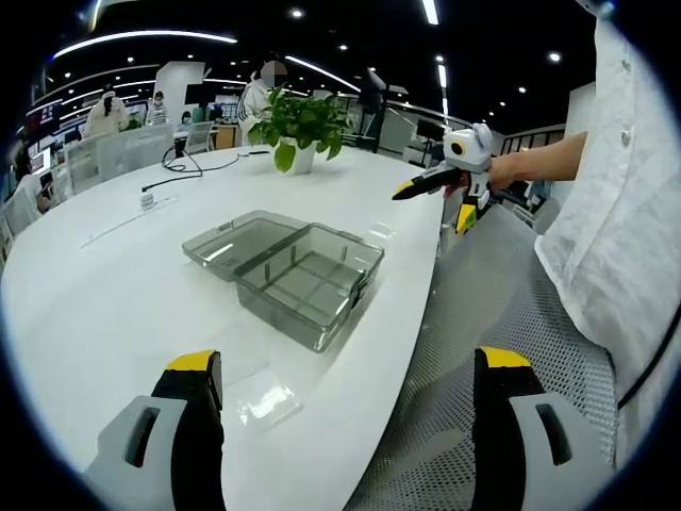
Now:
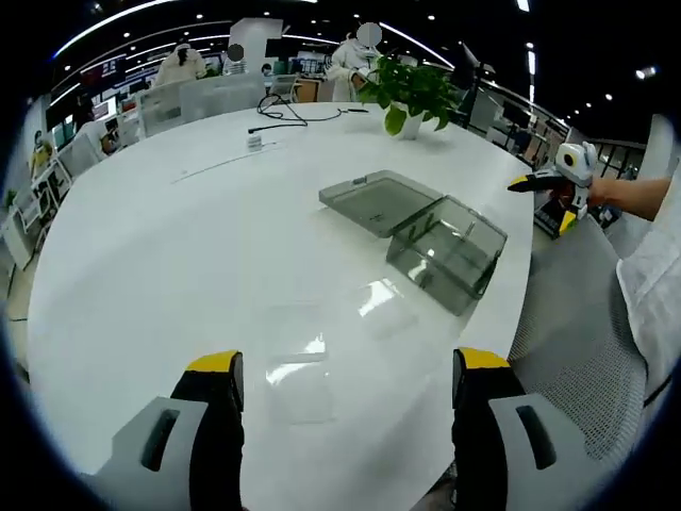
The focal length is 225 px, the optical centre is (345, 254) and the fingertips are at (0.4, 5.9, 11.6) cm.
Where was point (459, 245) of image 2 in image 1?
[332, 273]
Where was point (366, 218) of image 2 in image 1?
[219, 264]
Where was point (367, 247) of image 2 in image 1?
[224, 294]
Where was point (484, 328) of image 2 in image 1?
[360, 360]
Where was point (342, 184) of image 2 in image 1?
[206, 233]
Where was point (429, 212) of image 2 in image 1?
[290, 245]
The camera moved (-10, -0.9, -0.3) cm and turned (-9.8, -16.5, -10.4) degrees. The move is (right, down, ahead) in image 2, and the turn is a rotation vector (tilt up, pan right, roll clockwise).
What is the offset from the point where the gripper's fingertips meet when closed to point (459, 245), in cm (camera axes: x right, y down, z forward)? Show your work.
Same point in image 1: (332, 273)
Lens distortion: too large to triangulate
Depth ≈ 30.9 cm
Right of the camera ≈ 17.1 cm
Down from the camera ≈ -1.4 cm
From the fingertips = (right, down, depth) - fingertips = (17.1, -1.4, 30.9) - (0.4, 5.9, 11.6) = (16.7, -7.3, 19.3) cm
Would closing now pinch that exact spot? no
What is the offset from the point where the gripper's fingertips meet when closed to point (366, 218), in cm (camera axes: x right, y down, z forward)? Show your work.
Same point in image 1: (219, 264)
Lens distortion: too large to triangulate
Depth ≈ 26.6 cm
Right of the camera = (x - centre x) × depth / focal length = (366 - 345) × 26.6 / 225 = 2.5 cm
Down from the camera = (y - centre y) × depth / focal length = (218 - 254) × 26.6 / 225 = -4.3 cm
From the fingertips = (right, down, depth) - fingertips = (2.5, -4.3, 26.6) - (0.4, 5.9, 11.6) = (2.1, -10.2, 15.0) cm
Would closing now pinch that exact spot? no
